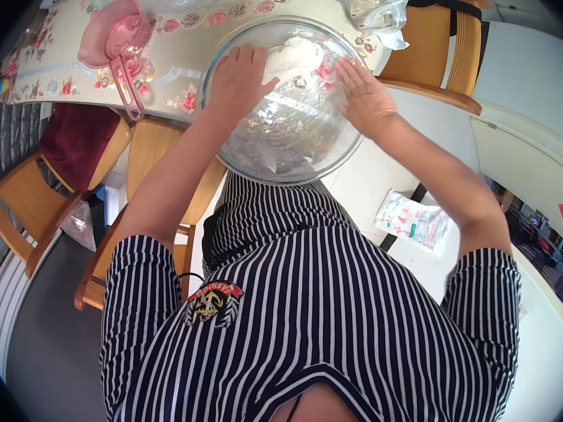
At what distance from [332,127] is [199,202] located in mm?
601

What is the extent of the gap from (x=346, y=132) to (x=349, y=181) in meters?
1.35

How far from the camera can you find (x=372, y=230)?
5.451ft

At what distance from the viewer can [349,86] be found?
0.33 metres

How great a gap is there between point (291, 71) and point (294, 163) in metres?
0.19

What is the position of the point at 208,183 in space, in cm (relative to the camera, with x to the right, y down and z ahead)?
(-28.2, -10.7, 79.4)

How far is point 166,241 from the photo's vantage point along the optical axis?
24.4 cm

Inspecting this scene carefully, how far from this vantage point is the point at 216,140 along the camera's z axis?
0.938ft

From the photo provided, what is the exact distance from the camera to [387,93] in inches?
10.83

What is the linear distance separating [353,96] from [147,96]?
15.93 inches

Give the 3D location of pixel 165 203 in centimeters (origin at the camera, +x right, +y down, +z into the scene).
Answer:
(-14.2, -1.0, 23.8)

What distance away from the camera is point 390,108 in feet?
0.90

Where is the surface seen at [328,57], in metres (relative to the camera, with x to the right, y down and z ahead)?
(0.087, -0.299, 0.333)

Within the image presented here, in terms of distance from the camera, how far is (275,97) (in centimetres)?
40.9

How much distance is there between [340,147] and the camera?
16.30 inches

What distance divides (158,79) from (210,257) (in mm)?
371

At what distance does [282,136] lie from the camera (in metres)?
0.45
